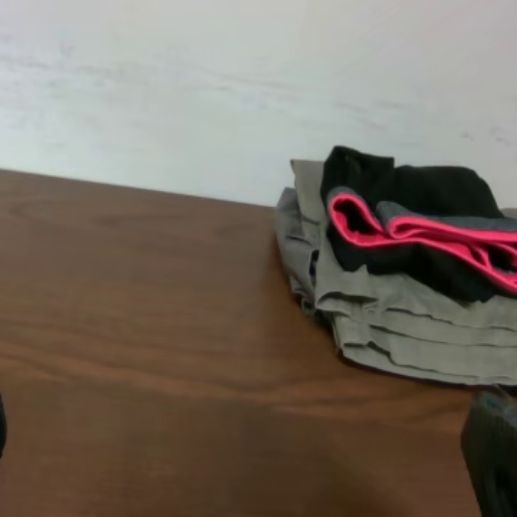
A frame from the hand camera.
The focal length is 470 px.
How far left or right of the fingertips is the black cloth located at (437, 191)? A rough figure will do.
0.19 metres to the right
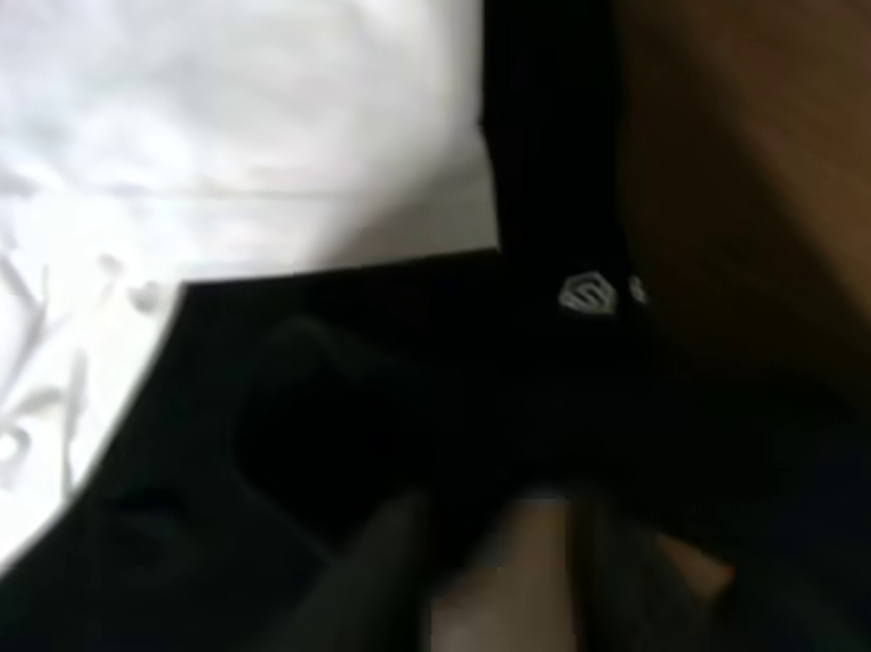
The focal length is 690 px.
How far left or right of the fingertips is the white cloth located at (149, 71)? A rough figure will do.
0.11 metres to the left
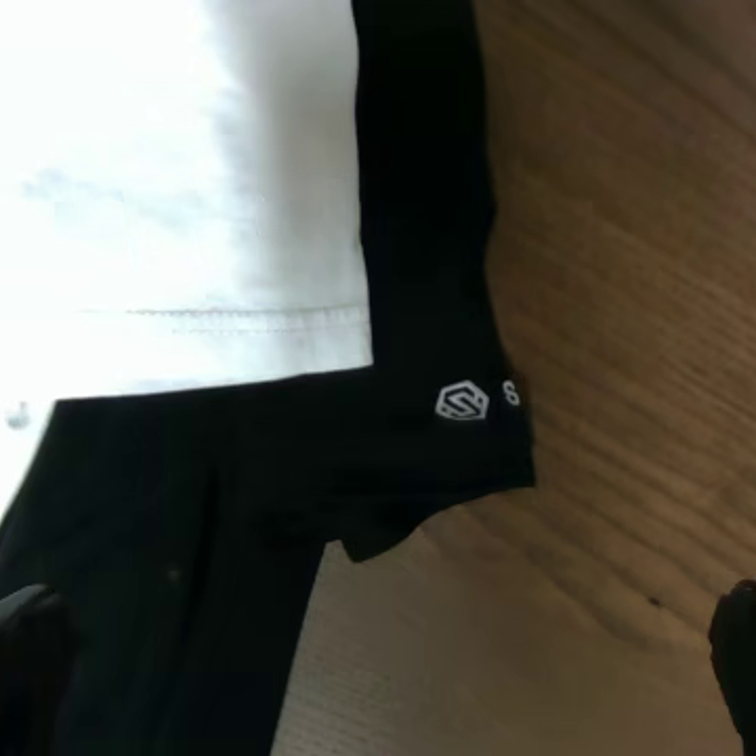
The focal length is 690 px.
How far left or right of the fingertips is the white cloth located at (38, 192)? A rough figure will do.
0.11 metres to the left
